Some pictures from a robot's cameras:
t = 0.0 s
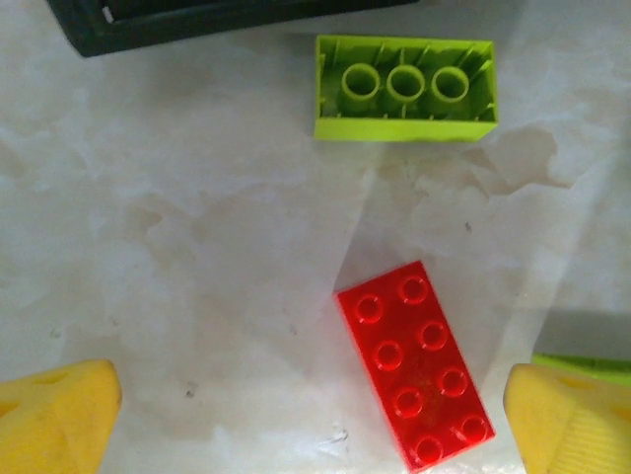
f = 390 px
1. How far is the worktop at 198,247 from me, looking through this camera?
148 mm
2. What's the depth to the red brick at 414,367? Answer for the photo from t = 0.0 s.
125 mm
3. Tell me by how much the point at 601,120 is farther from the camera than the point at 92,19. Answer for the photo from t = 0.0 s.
41 mm
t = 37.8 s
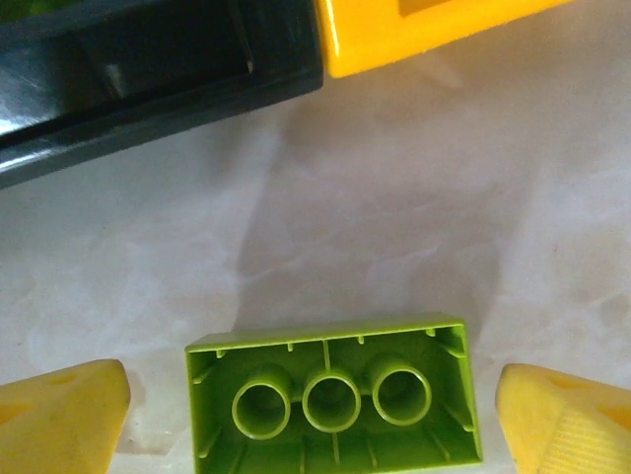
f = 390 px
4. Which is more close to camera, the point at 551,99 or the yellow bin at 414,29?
the yellow bin at 414,29
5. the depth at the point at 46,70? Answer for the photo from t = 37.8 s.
73 mm
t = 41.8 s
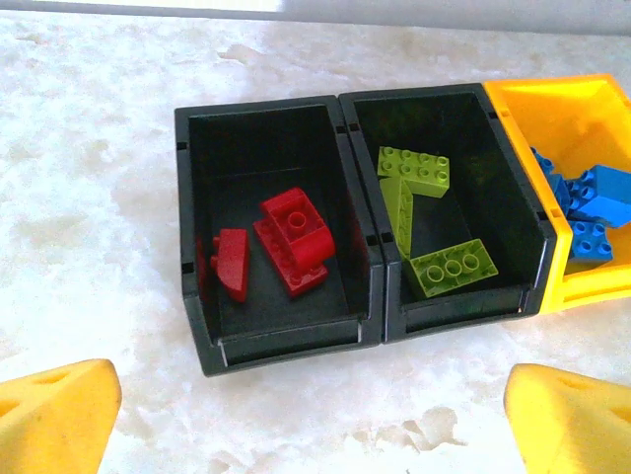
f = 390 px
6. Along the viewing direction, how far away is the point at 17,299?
288 mm
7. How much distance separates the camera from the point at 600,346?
305 mm
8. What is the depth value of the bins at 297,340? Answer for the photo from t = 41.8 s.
252 mm
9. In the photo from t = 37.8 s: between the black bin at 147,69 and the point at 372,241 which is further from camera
the point at 372,241
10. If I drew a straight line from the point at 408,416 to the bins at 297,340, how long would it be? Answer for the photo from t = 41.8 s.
101 mm
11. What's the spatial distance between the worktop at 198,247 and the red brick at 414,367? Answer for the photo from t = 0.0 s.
88 mm
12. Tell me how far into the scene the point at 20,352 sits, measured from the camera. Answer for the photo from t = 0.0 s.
141 mm
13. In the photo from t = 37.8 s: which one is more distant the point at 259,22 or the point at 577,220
the point at 577,220
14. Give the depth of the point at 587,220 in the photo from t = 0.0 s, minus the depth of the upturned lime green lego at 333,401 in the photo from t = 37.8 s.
61 mm
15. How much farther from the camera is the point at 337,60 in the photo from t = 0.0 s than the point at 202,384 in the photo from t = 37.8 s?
52 mm
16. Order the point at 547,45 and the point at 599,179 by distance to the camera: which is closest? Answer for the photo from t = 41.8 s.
the point at 599,179
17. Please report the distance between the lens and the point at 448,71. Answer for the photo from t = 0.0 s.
136 mm
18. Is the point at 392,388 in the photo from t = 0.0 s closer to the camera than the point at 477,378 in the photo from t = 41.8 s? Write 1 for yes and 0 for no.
1
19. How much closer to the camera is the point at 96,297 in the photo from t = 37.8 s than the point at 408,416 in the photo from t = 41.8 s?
162 mm
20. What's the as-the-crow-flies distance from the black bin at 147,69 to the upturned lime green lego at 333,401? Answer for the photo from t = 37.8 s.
85 mm
